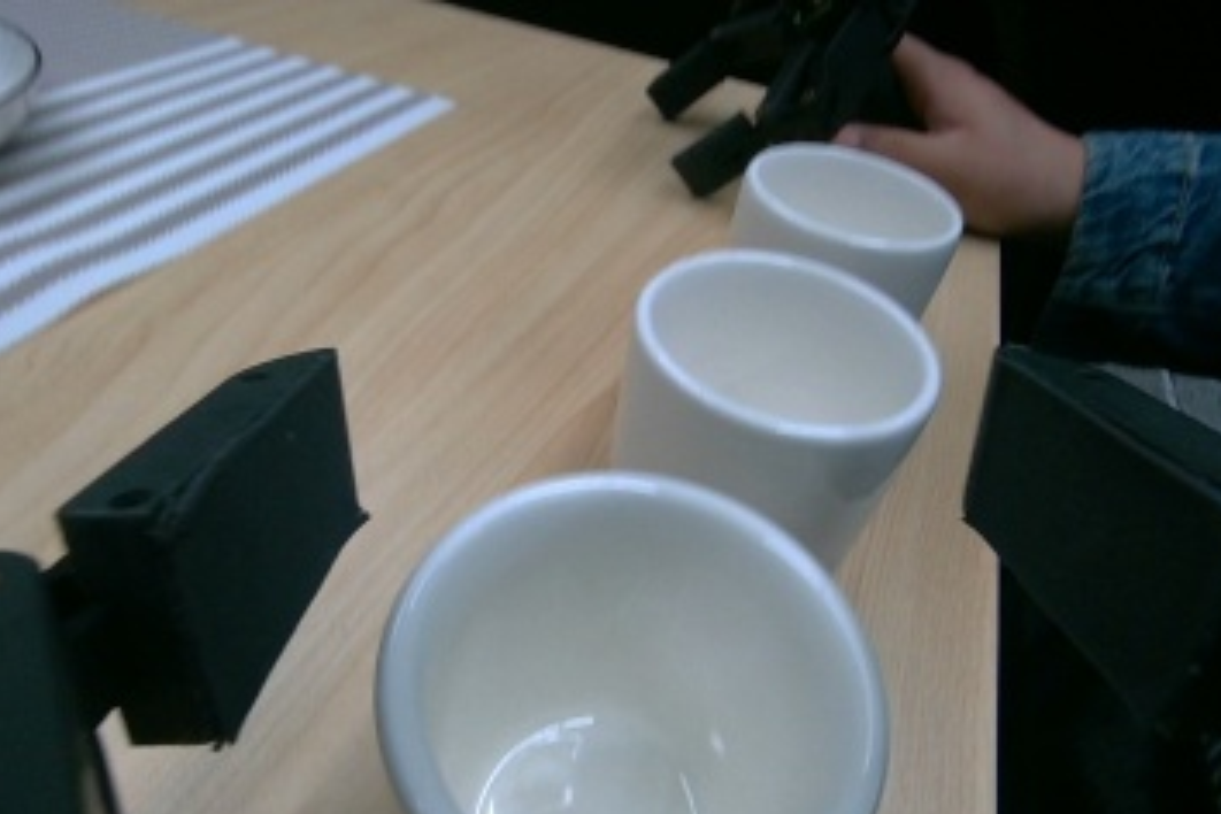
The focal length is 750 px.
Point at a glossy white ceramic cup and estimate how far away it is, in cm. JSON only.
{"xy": [781, 381], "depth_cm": 18.1}
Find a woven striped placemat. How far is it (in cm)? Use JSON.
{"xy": [187, 125], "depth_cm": 33.9}
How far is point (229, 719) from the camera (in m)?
0.070
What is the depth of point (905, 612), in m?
0.192
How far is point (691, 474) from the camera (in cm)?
14.4
